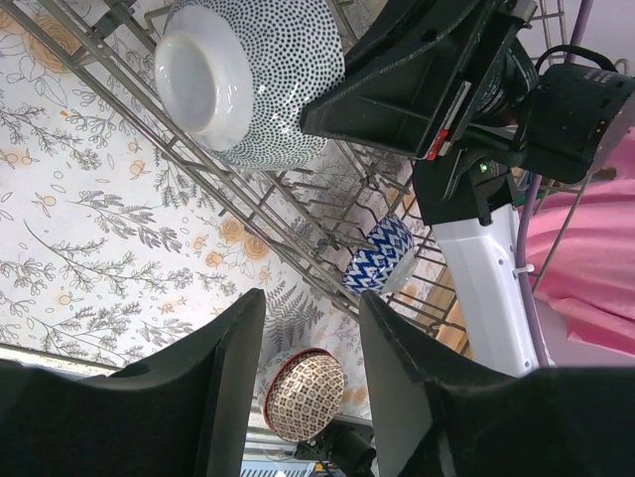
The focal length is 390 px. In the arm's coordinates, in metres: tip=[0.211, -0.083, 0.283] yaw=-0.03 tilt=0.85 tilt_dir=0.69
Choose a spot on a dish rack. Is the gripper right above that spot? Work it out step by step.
Dish rack: pixel (318, 243)
Where the gripper would land: (113, 182)
Offset right in the picture: about 0.222 m
Offset up in the picture: about -0.105 m
Picture right, in the arm's axes = (cos(yaw), sin(yaw)) = (cos(-0.03), sin(-0.03)) = (1.000, -0.030)
Picture up, in the arm's axes = (-sin(yaw), cos(yaw)) = (0.030, 1.000)
Move = offset right * picture right + offset up * picture up = 0.222 * (1.000, -0.030) + (-0.105) * (0.030, 1.000) = (0.219, -0.112) m
New position = tip + move = (0.211, -0.083) + (0.219, -0.112) = (0.430, -0.195) m
Distance to move = sqrt(0.219^2 + (-0.112)^2) = 0.246 m
Lined up (within 0.02 m)? 0.246 >= 0.02, so no
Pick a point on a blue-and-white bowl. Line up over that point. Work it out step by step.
Blue-and-white bowl: pixel (382, 270)
Where the gripper would land: (113, 182)
Offset right in the picture: about 0.238 m
Offset up in the picture: about -0.115 m
Picture right, in the arm's axes = (cos(yaw), sin(yaw)) = (cos(-0.03), sin(-0.03)) = (1.000, -0.030)
Picture up, in the arm's axes = (-sin(yaw), cos(yaw)) = (0.030, 1.000)
Move = offset right * picture right + offset up * picture up = 0.238 * (1.000, -0.030) + (-0.115) * (0.030, 1.000) = (0.235, -0.122) m
New position = tip + move = (0.211, -0.083) + (0.235, -0.122) = (0.446, -0.205) m
Distance to move = sqrt(0.235^2 + (-0.122)^2) = 0.265 m
Lined up before the move (within 0.02 m)? 0.265 >= 0.02, so no
